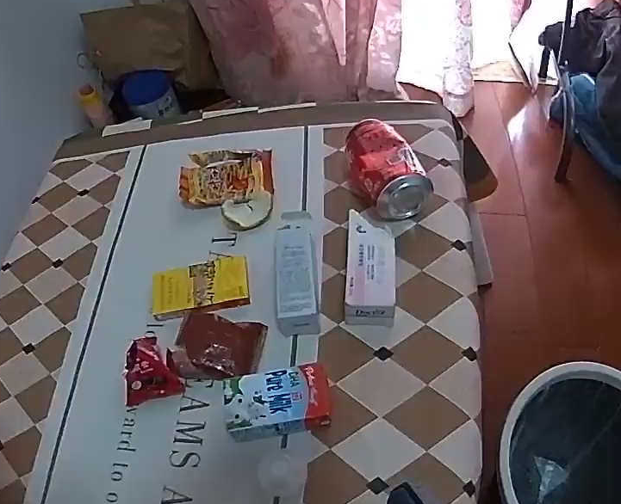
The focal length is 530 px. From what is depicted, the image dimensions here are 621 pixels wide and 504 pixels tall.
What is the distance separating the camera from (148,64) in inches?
52.40

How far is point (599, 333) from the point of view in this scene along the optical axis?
933mm

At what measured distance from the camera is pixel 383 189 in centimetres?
53.0

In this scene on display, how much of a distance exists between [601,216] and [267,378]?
39.12 inches

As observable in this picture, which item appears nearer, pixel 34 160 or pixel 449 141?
pixel 449 141

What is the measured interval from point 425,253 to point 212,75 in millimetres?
1084

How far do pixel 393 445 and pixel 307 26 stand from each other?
1001 millimetres

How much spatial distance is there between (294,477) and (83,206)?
459 millimetres

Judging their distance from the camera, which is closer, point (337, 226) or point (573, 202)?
point (337, 226)

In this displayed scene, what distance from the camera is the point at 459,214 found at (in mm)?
568

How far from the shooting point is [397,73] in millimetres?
1292

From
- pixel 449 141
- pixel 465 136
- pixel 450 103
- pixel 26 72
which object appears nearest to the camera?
pixel 449 141

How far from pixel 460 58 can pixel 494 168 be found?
0.274 metres

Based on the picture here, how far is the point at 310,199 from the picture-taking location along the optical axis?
606mm

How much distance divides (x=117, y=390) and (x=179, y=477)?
11.7 cm

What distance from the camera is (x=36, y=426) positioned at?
46.9 cm

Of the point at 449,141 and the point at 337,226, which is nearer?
the point at 337,226

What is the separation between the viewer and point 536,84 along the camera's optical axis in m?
1.373

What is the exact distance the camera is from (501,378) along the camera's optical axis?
0.910m

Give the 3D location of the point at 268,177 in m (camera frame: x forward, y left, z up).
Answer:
(0.629, 0.048, 0.088)

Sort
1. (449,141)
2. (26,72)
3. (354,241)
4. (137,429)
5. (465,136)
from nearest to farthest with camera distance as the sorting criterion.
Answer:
1. (137,429)
2. (354,241)
3. (449,141)
4. (465,136)
5. (26,72)

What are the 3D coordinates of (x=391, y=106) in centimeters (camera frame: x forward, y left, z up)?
(69.0, -11.5, 19.4)

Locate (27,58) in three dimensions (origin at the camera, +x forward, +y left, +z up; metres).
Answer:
(1.091, 0.638, 0.496)
